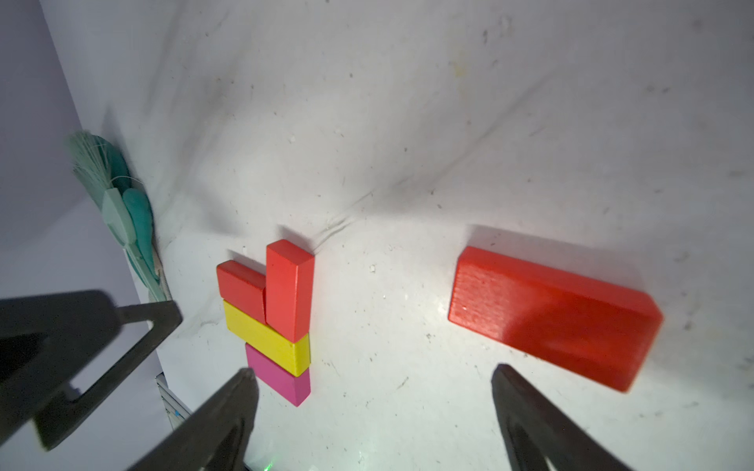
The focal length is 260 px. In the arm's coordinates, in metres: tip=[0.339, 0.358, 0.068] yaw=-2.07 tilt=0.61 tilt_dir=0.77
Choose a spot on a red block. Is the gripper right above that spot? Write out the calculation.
Red block: pixel (582, 322)
Where the gripper would land: (427, 313)
Error right in the image: about 0.057 m
Error up in the image: about 0.025 m, after correcting for the viewing angle (in raw pixels, the point is below the landing spot)
Image right, in the arm's axes = (cos(yaw), sin(yaw)) = (cos(-2.07), sin(-2.07)) = (-0.479, -0.878)
Image up, in the arm's axes = (-sin(yaw), cos(yaw)) = (0.878, -0.479)
Move = error right * image right + error up * image up = 0.057 * (-0.479, -0.878) + 0.025 * (0.878, -0.479) = (-0.005, -0.062) m
Goal = tip + move = (0.339, 0.358) + (-0.005, -0.062) = (0.334, 0.296) m
Length of the move = sqrt((-0.005)^2 + (-0.062)^2) = 0.062 m
Lined up (within 0.02 m)? 0.062 >= 0.02, so no
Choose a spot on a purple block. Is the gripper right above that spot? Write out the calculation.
Purple block: pixel (294, 388)
Where the gripper would land: (427, 313)
Error right in the image: about -0.094 m
Error up in the image: about -0.087 m
Image right, in the arm's axes = (cos(yaw), sin(yaw)) = (cos(-2.07), sin(-2.07)) = (-0.479, -0.878)
Image up, in the arm's axes = (-sin(yaw), cos(yaw)) = (0.878, -0.479)
Move = error right * image right + error up * image up = -0.094 * (-0.479, -0.878) + (-0.087) * (0.878, -0.479) = (-0.031, 0.124) m
Goal = tip + move = (0.339, 0.358) + (-0.031, 0.124) = (0.308, 0.482) m
Length of the move = sqrt((-0.031)^2 + 0.124^2) = 0.128 m
Lined up (within 0.02 m)? 0.128 >= 0.02, so no
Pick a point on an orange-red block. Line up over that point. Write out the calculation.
Orange-red block: pixel (239, 282)
Where the gripper would land: (427, 313)
Error right in the image: about -0.145 m
Error up in the image: about -0.018 m, after correcting for the viewing angle (in raw pixels, the point is above the landing spot)
Image right, in the arm's axes = (cos(yaw), sin(yaw)) = (cos(-2.07), sin(-2.07)) = (-0.479, -0.878)
Image up, in the arm's axes = (-sin(yaw), cos(yaw)) = (0.878, -0.479)
Move = error right * image right + error up * image up = -0.145 * (-0.479, -0.878) + (-0.018) * (0.878, -0.479) = (0.054, 0.136) m
Goal = tip + move = (0.339, 0.358) + (0.054, 0.136) = (0.393, 0.494) m
Length of the move = sqrt(0.054^2 + 0.136^2) = 0.146 m
Lined up before the move (within 0.02 m)? 0.146 >= 0.02, so no
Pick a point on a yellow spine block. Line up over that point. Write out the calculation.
Yellow spine block: pixel (289, 354)
Where the gripper would land: (427, 313)
Error right in the image: about -0.096 m
Error up in the image: about -0.058 m
Image right, in the arm's axes = (cos(yaw), sin(yaw)) = (cos(-2.07), sin(-2.07)) = (-0.479, -0.878)
Image up, in the arm's axes = (-sin(yaw), cos(yaw)) = (0.878, -0.479)
Move = error right * image right + error up * image up = -0.096 * (-0.479, -0.878) + (-0.058) * (0.878, -0.479) = (-0.005, 0.112) m
Goal = tip + move = (0.339, 0.358) + (-0.005, 0.112) = (0.334, 0.470) m
Length of the move = sqrt((-0.005)^2 + 0.112^2) = 0.112 m
Lined up before the move (within 0.02 m)? 0.112 >= 0.02, so no
